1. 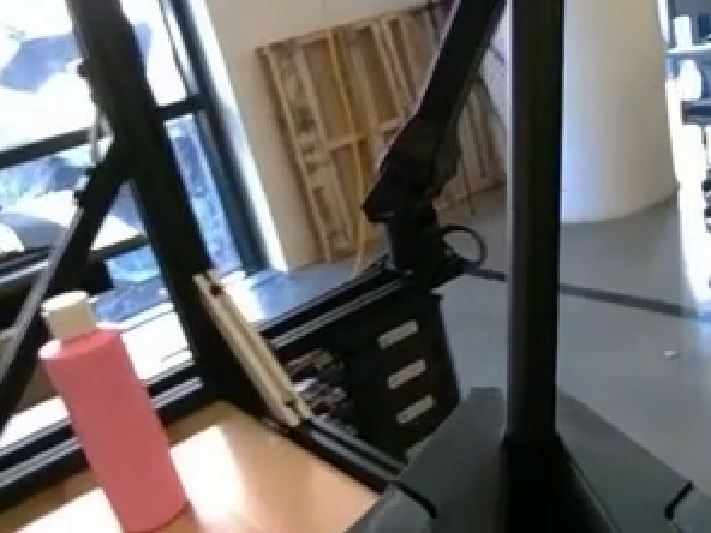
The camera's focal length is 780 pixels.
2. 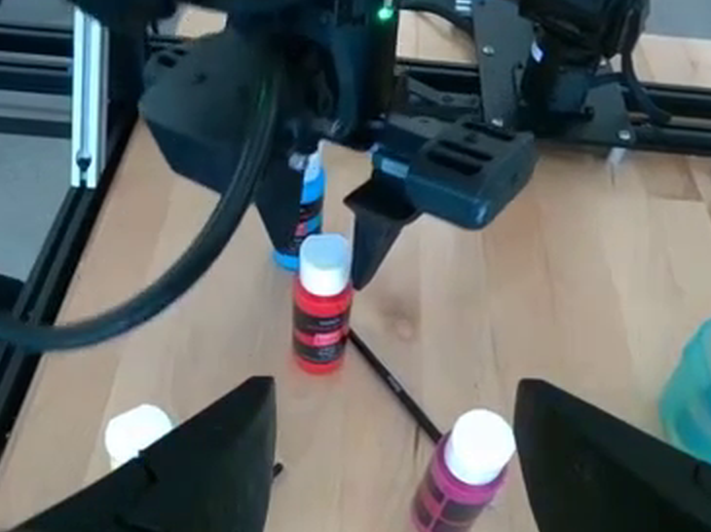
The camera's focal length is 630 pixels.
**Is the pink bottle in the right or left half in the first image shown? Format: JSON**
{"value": "left"}

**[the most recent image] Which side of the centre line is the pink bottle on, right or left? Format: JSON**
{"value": "right"}

